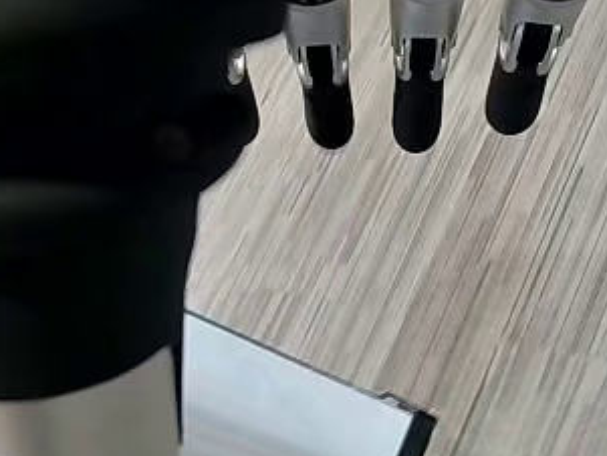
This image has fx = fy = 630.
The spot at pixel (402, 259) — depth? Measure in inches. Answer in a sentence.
The spot at pixel (402, 259) sits about 52.0 inches away.
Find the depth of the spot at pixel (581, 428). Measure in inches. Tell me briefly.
29.0 inches or so.
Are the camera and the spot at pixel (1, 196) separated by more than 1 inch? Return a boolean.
true
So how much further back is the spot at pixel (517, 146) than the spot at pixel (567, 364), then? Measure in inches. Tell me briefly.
Roughly 14.1 inches.
